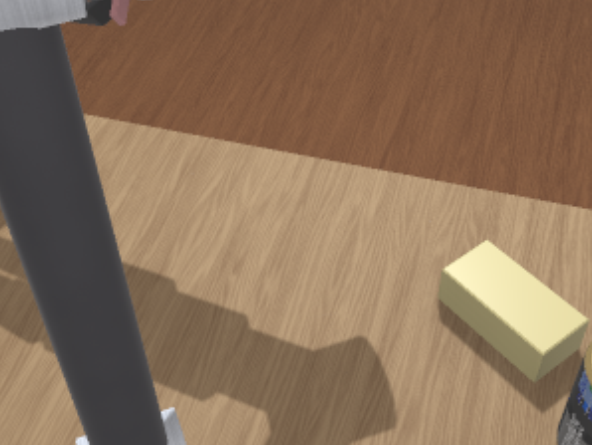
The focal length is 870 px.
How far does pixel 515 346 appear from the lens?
2.382 ft

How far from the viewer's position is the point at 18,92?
0.312 m

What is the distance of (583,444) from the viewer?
2.123 feet

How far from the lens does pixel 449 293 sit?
2.516ft

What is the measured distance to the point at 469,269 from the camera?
757mm

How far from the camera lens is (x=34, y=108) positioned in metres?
0.320

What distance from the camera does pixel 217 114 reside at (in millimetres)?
2178

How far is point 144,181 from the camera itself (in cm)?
89.4

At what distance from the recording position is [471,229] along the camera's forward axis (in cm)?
84.2
